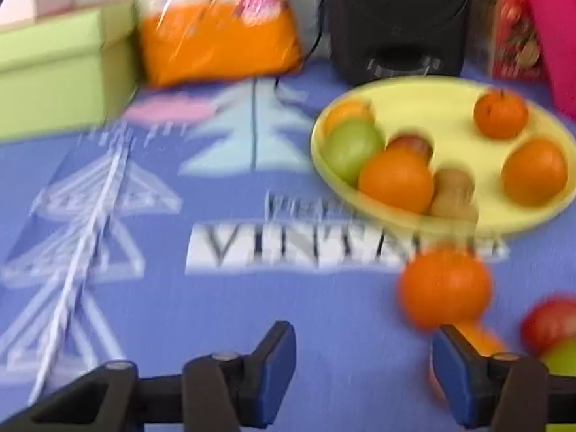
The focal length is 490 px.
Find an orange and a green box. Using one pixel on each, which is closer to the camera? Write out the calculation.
Orange: pixel (535, 170), depth ≈ 29.1 cm
Green box: pixel (67, 72), depth ≈ 33.6 cm
Comparison: 29.1 < 33.6
Closer: orange
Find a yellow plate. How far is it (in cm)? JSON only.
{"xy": [437, 108], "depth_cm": 40.9}
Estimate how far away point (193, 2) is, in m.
0.40
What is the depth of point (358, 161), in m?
0.30
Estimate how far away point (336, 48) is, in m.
0.43
